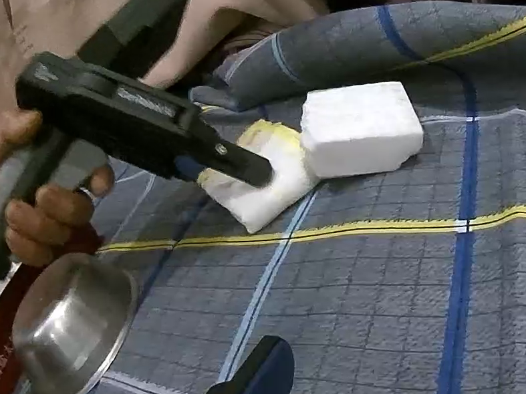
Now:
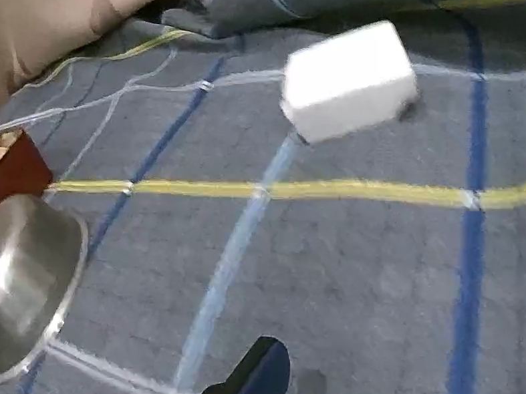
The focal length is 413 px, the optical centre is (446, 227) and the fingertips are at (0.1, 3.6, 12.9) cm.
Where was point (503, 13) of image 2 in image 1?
[483, 58]
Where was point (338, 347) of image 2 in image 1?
[347, 358]
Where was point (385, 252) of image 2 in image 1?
[388, 277]
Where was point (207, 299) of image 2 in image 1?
[240, 329]
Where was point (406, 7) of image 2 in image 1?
[399, 65]
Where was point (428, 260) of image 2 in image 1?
[424, 281]
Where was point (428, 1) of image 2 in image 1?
[418, 58]
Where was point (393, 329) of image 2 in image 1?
[393, 340]
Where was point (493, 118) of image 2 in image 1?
[483, 154]
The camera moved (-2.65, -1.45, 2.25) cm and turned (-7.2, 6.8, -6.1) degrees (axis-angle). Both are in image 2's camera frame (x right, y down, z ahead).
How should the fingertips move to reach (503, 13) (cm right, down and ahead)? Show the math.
Match in image 1: (483, 58)
Lens distortion: large, but it mostly cancels out here
Corrected for the turn = (483, 58) rotated by (7.2, -6.8, 6.1) degrees = (456, -2)
Shift in x = 456 - 503 = -47 px
Pixels from centre = 456 - 446 = 10 px
Depth = (focal length * move right - pixels from centre * move ahead) / shift = (413 * (-2.65) - 10 * 2.25) / (-47) = (-1094.45 - 22.5) / (-47) = -1116.95 / (-47) = 23.8 cm
Right of the camera ~ 3.6 cm
Down from the camera ~ -13.7 cm
From the fingertips = (right, down, depth) - fingertips = (3.6, -13.7, 23.8) - (0.1, 3.6, 12.9) = (3.5, -17.3, 10.9) cm
Between the fingers? no
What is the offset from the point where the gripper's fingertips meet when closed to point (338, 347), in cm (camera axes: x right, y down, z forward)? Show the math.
Match in image 1: (347, 358)
Lens distortion: small
Corrected for the turn = (347, 358) rotated by (7.2, -6.8, 6.1) degrees = (286, 293)
Shift in y = 293 - 347 = -54 px
Pixels from centre = 293 - 227 = 66 px
Depth = (focal length * move down - pixels from centre * move ahead) / shift = (413 * (-1.45) - 66 * 2.25) / (-54) = (-598.85 - 148.5) / (-54) = -747.35 / (-54) = 13.8 cm
Right of the camera ~ -3.8 cm
Down from the camera ~ 4.2 cm
From the fingertips = (right, down, depth) - fingertips = (-3.8, 4.2, 13.8) - (0.1, 3.6, 12.9) = (-3.9, 0.6, 0.9) cm
Between the fingers? maybe
